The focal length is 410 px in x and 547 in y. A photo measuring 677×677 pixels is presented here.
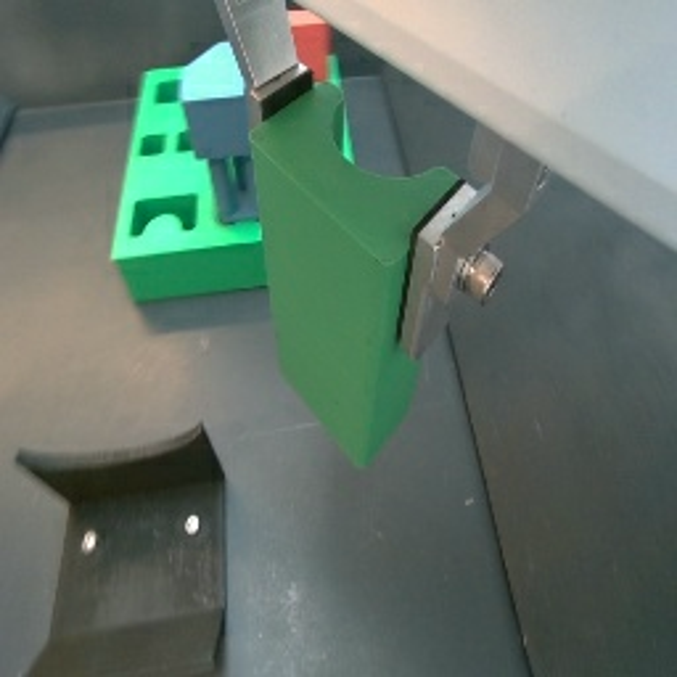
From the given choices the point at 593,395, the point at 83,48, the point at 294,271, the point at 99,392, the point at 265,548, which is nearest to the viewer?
the point at 294,271

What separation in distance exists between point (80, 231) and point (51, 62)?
8.19 inches

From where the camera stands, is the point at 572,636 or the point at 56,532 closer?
the point at 572,636

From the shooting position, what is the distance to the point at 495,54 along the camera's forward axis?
6.8 centimetres

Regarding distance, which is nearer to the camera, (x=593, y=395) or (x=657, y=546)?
(x=657, y=546)

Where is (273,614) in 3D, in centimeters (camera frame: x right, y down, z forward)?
(-4.1, 14.8, 29.4)

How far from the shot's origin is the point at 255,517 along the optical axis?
322 mm

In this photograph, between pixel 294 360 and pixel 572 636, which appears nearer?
pixel 294 360

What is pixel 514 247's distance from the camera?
0.353m

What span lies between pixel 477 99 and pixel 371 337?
0.211 ft

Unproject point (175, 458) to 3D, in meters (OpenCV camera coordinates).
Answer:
(-0.108, 0.063, 0.288)

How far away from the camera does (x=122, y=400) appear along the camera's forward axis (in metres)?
0.364

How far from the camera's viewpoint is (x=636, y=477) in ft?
0.826

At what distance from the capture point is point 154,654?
25.8 cm

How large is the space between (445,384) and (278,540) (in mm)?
176

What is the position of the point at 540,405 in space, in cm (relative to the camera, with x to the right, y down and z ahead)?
(15.7, 3.8, 30.6)

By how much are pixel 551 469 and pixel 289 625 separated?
0.667ft

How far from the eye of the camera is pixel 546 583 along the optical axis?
277 mm

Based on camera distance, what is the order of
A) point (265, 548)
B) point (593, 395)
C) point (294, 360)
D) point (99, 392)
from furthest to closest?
point (99, 392) > point (265, 548) > point (593, 395) > point (294, 360)

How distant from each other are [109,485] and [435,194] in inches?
11.44

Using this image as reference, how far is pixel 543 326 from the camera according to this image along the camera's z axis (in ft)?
1.042

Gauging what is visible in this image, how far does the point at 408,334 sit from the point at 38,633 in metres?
0.322

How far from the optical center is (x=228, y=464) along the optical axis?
34.0 cm
